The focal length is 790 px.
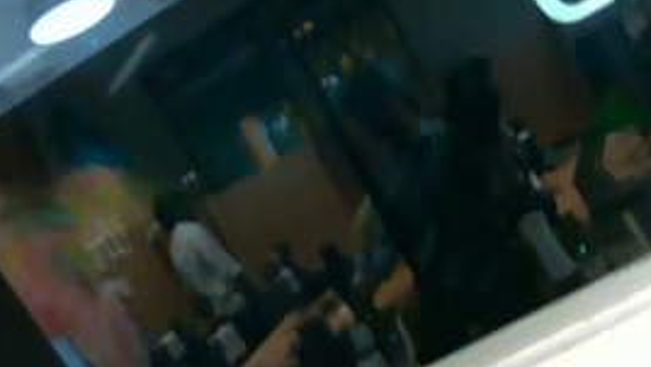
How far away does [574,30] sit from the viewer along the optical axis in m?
0.757

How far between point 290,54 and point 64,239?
0.376m

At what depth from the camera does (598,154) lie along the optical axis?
0.770 metres

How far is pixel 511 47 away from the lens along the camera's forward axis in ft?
2.565

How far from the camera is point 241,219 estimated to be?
3.062 ft

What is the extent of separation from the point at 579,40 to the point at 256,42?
356 millimetres

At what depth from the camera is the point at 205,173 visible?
3.096 ft

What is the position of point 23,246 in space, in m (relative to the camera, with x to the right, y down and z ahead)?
(-0.382, 0.081, 1.024)

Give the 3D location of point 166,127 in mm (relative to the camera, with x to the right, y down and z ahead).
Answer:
(-187, -65, 957)

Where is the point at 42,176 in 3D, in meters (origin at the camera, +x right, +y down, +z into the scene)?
(-0.354, -0.008, 1.017)

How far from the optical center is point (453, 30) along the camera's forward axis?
80.0cm

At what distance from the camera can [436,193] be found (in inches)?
32.96

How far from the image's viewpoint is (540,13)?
767 mm

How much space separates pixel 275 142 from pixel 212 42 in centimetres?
13.7

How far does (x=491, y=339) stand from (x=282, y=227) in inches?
11.35

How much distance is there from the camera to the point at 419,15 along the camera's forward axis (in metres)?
0.811

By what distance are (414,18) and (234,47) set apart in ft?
0.724
